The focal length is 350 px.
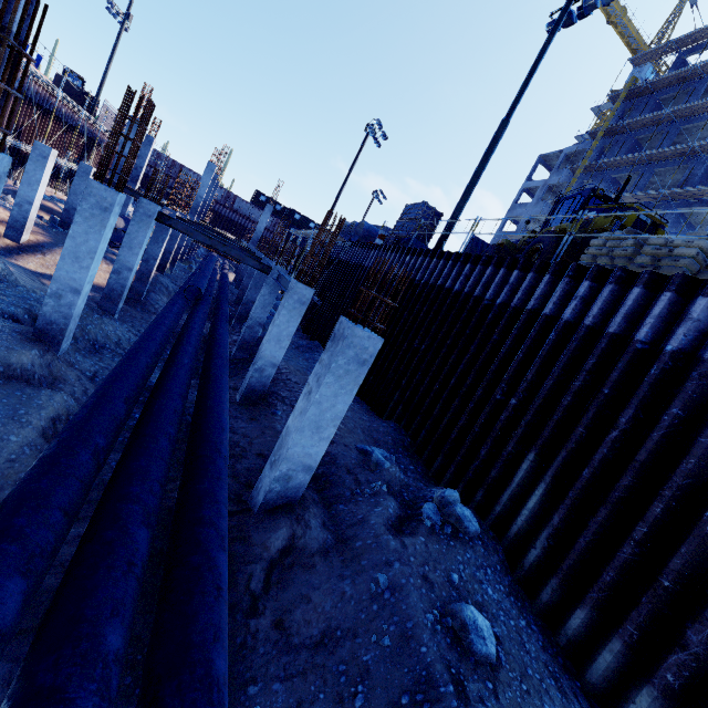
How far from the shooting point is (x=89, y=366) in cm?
952

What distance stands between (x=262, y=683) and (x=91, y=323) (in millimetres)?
11556

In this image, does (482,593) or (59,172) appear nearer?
(482,593)

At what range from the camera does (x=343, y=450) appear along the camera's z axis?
820 centimetres

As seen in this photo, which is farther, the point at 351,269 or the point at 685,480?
the point at 351,269

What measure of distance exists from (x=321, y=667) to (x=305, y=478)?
242 cm

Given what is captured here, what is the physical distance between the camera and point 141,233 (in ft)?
41.1

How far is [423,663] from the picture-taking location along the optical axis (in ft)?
13.8

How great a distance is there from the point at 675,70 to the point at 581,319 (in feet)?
153

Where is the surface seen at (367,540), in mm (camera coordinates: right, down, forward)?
(221, 2985, 5668)

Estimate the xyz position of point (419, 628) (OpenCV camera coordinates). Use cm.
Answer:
(84, 350, 450)

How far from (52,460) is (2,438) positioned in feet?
9.33

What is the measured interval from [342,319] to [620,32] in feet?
243

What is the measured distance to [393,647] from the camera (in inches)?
172

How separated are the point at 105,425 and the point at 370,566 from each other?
171 inches

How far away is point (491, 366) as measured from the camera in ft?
28.4

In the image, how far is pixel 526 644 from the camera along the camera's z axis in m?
5.12

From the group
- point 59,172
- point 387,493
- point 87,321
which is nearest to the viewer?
point 387,493

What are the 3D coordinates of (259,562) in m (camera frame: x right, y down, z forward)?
(-1.35, 2.98, 5.06)

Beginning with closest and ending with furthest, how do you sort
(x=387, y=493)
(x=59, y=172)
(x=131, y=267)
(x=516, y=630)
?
(x=516, y=630)
(x=387, y=493)
(x=131, y=267)
(x=59, y=172)

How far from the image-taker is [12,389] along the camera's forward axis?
685cm

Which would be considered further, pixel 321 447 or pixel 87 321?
pixel 87 321

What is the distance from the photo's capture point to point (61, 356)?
8766 millimetres
